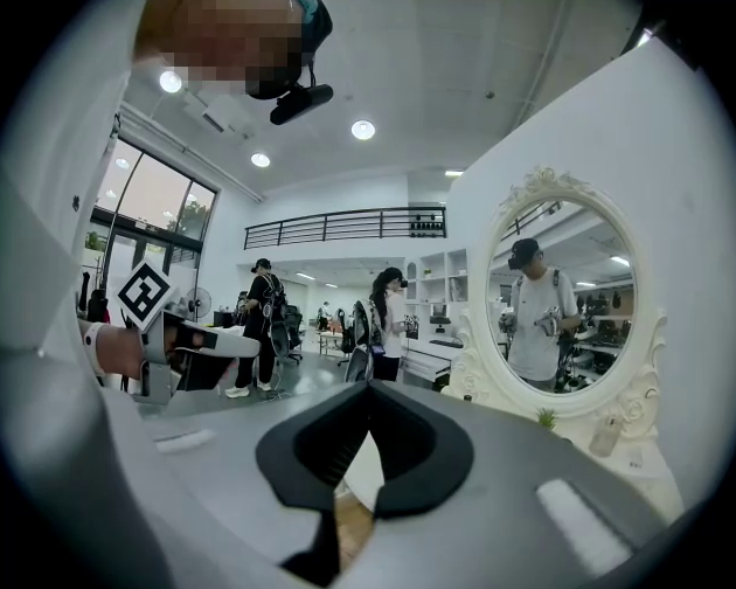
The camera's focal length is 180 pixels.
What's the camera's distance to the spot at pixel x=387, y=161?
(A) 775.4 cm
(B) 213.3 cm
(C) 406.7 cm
C
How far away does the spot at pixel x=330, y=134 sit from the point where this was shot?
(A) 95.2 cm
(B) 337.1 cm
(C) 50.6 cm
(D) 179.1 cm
B
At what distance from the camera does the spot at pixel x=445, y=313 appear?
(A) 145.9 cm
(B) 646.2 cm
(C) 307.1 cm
C
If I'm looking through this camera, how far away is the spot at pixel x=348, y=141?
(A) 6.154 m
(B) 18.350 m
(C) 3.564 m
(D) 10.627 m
C
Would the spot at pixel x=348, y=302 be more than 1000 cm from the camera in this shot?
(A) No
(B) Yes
A
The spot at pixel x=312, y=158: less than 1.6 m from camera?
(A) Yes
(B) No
B
